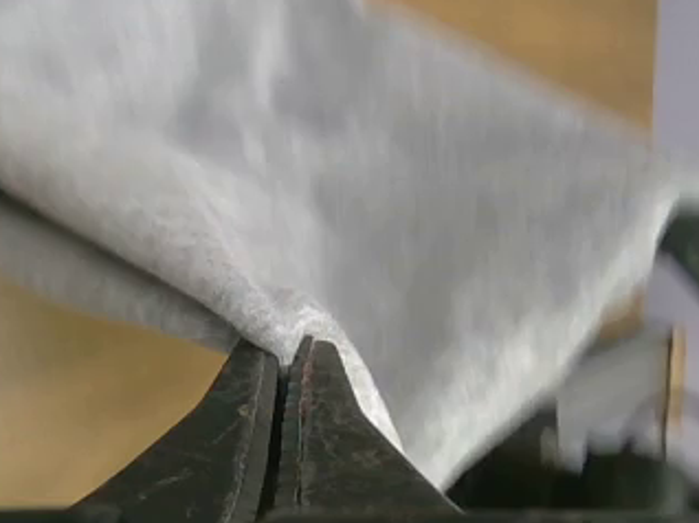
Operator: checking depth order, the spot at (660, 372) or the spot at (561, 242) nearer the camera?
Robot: spot at (561, 242)
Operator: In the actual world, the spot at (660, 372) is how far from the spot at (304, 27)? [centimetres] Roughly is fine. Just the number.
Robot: 56
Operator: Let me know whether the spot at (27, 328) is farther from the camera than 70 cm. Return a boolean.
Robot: False
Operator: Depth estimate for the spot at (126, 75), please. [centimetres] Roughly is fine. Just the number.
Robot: 30
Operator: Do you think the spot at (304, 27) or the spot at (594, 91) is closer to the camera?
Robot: spot at (304, 27)
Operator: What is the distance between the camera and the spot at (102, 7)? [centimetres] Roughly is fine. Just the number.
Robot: 30
